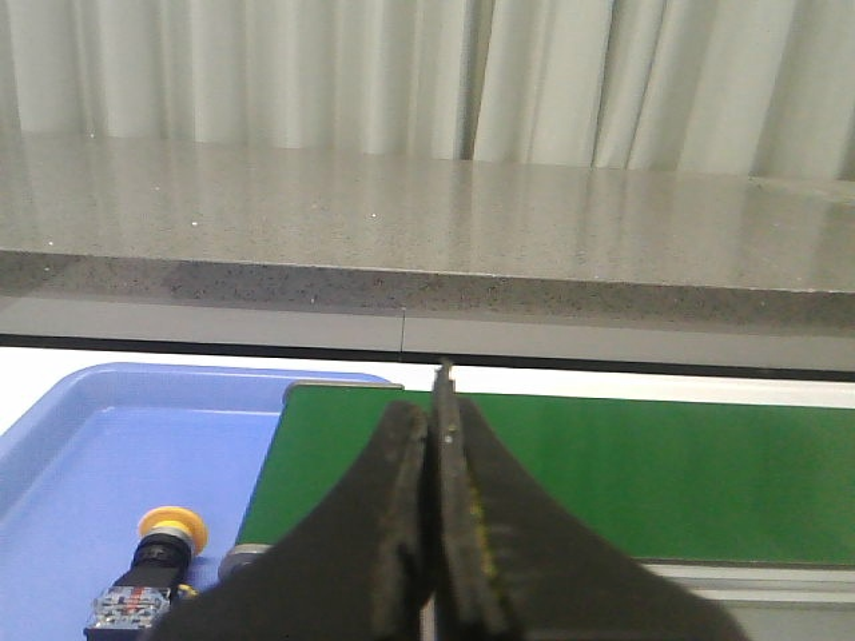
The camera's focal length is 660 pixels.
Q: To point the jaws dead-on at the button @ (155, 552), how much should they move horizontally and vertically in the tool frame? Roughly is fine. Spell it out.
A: fourteen centimetres to the left and seventeen centimetres down
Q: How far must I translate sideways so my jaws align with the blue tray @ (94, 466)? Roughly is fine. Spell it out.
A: twenty-two centimetres to the left
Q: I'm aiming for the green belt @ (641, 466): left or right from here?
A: right
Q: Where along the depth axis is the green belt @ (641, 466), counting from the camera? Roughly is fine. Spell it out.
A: thirty-eight centimetres
